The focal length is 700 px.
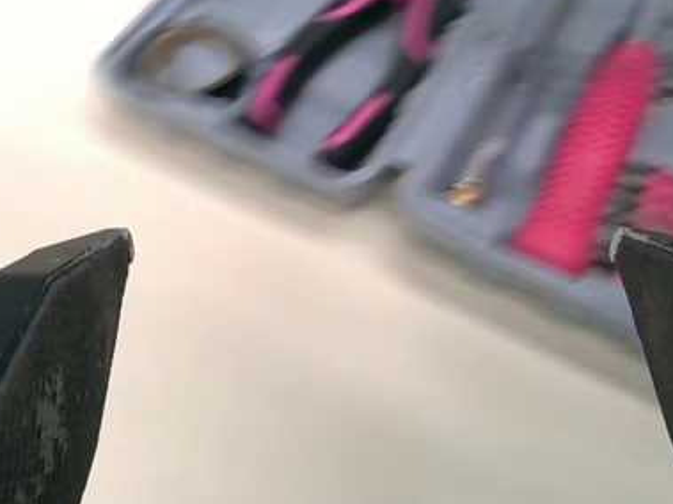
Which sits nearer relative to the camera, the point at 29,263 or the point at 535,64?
the point at 29,263

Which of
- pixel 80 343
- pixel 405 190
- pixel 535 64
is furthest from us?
pixel 535 64

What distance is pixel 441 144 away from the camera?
0.224 metres

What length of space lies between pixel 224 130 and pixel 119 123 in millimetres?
55

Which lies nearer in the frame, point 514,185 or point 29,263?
point 29,263

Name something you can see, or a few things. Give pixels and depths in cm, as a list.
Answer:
- case (490, 77): 24.0 cm

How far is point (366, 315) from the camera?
220 mm

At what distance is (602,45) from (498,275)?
96 mm

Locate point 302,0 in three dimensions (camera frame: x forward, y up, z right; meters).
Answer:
(0.270, 0.100, -0.013)

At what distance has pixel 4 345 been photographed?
0.065 meters

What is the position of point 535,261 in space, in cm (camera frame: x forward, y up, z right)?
(20.6, -0.3, 5.8)

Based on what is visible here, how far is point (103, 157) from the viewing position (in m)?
0.258

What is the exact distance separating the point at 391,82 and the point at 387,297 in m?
0.076

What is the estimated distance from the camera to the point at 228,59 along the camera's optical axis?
10.25 inches

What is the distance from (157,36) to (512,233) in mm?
154

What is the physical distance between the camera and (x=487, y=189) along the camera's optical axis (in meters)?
0.227

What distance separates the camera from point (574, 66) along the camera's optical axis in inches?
9.84

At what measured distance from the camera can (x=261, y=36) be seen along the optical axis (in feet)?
0.864
